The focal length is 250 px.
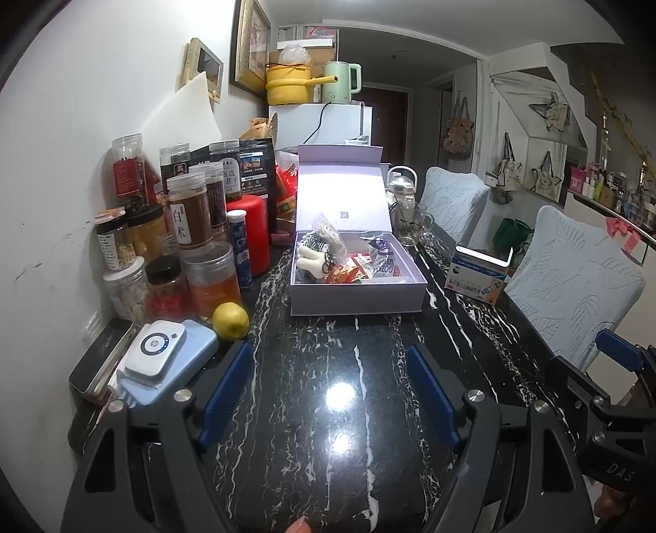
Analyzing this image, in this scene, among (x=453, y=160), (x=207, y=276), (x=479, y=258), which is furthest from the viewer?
(x=453, y=160)

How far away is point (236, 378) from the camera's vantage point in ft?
0.314

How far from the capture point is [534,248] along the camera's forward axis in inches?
23.13

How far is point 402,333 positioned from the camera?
1.216 ft

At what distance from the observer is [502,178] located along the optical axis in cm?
167.1

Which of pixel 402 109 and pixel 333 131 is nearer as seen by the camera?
pixel 333 131

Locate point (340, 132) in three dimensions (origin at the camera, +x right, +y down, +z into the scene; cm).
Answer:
(7.0, -70.6, 108.3)

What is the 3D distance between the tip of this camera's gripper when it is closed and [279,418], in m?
0.174

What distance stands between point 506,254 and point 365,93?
3.148 meters

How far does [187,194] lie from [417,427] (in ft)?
1.331

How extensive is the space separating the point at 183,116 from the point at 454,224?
88.5 centimetres

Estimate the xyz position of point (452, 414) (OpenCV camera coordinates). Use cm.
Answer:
(4.2, 4.6, 6.7)

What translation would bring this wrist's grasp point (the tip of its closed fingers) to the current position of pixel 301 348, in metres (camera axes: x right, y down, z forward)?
(-0.034, 0.064, 0.211)

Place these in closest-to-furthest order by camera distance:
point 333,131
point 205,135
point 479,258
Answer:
point 479,258 < point 205,135 < point 333,131

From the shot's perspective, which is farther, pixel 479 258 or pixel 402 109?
pixel 402 109

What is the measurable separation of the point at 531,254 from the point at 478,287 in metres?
0.391

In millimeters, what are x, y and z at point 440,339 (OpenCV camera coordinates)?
(177, 97, 354)

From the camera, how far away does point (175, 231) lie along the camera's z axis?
31.6 cm

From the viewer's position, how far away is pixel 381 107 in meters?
3.253

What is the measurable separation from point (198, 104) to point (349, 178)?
465 mm

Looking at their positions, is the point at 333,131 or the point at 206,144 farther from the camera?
the point at 333,131

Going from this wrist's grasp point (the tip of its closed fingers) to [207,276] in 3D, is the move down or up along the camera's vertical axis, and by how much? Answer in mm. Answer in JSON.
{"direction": "up", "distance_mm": 36}

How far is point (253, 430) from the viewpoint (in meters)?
0.228

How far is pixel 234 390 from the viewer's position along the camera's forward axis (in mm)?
93

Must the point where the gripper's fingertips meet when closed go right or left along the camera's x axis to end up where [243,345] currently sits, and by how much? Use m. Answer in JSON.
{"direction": "left", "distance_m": 0.039}

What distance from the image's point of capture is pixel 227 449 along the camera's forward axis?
0.203 metres

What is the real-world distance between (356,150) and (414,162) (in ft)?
11.258
